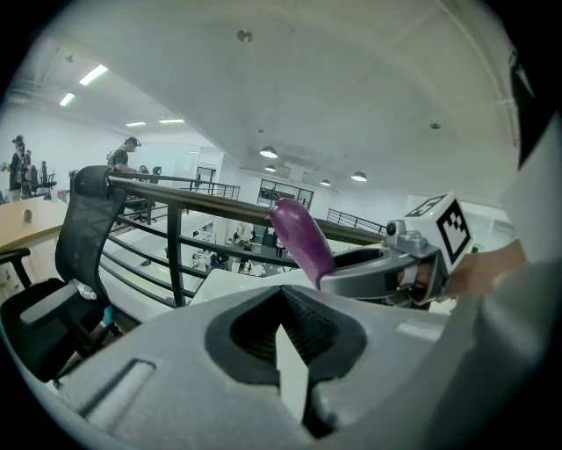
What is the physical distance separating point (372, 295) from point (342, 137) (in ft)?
15.798

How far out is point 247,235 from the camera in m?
8.339

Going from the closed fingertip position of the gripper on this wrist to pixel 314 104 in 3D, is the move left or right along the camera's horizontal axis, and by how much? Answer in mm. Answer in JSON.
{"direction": "right", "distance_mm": 824}

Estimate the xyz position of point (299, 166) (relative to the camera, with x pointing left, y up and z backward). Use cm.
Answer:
(-90.1, 284.2, -633.2)

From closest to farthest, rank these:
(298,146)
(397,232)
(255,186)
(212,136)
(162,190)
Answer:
(397,232) < (162,190) < (212,136) < (298,146) < (255,186)

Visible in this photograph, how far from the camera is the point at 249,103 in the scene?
9.330 feet

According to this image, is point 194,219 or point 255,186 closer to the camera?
point 194,219

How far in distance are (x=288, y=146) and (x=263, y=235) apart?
5.649 meters

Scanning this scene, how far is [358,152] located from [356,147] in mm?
316

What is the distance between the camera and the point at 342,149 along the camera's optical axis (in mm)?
4191

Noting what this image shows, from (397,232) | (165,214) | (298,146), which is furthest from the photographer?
(298,146)

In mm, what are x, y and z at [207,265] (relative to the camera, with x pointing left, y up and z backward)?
(2767, -1619, -4507)

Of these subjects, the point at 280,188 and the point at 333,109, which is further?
the point at 280,188

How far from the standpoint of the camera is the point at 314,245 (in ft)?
0.446

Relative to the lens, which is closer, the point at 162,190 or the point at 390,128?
the point at 162,190

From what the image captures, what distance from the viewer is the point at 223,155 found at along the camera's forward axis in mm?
4593

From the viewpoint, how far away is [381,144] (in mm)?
3155

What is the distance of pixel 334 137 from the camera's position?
12.062ft

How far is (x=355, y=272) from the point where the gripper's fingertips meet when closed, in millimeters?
62

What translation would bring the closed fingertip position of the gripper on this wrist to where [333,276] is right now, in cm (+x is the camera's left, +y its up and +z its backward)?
(-4.2, 0.2, -0.7)

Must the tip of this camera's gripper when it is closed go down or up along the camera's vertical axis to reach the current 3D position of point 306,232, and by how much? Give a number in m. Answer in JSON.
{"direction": "up", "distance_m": 0.044}

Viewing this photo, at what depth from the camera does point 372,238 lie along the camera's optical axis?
62.2 cm

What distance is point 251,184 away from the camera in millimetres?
7604

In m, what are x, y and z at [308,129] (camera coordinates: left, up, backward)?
(-0.869, 2.946, -3.632)

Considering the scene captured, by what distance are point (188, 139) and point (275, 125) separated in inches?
137.18

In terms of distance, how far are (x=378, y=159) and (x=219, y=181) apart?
624.1cm

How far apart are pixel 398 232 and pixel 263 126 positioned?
4967 mm
